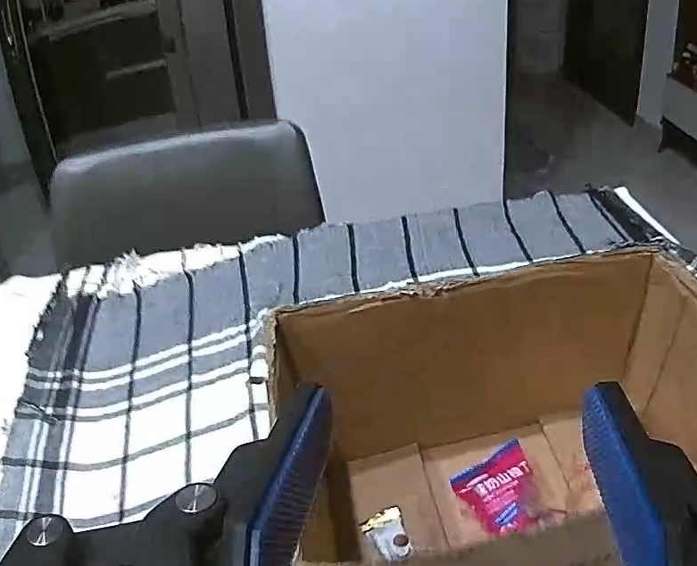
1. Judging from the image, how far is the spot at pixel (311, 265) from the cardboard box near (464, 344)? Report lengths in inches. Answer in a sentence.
They're about 11.7 in apart.
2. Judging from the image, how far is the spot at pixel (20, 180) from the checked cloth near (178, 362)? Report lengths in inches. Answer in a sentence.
They're about 53.8 in apart.
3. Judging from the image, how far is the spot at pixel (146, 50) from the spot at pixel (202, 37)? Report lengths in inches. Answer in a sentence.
They're about 73.6 in apart.
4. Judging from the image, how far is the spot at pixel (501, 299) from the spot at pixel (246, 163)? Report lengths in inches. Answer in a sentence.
They're about 17.6 in apart.
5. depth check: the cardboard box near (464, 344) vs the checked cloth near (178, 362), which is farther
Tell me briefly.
Looks like the checked cloth.
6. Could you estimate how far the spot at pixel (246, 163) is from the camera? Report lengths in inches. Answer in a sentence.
I'd say 25.9 in.
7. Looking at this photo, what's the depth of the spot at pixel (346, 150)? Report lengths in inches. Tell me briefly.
55.3 in or so.
